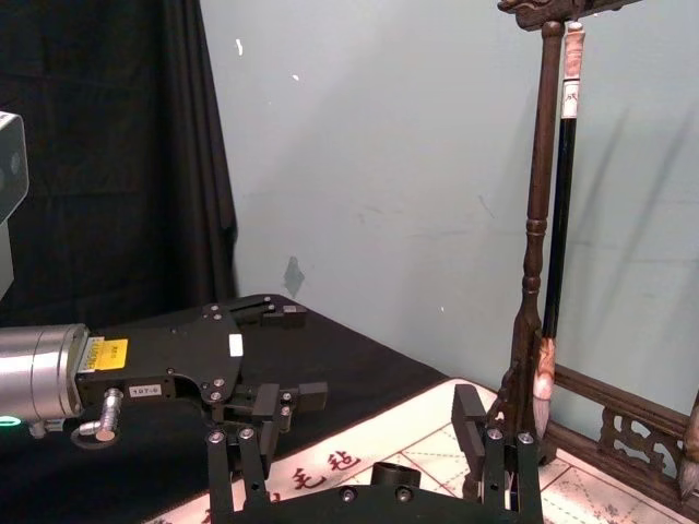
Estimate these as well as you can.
depth excess of the spot at (127, 51) over the spot at (368, 118) (cm): 23.7
distance camera to the spot at (474, 347) (cm): 48.4
the spot at (111, 228) distance from viewpoint (cm): 81.7
the spot at (295, 485) depth (cm): 34.6
depth of the spot at (569, 418) (cm): 38.4
camera-to-spot at (604, 195) distance (cm): 34.9
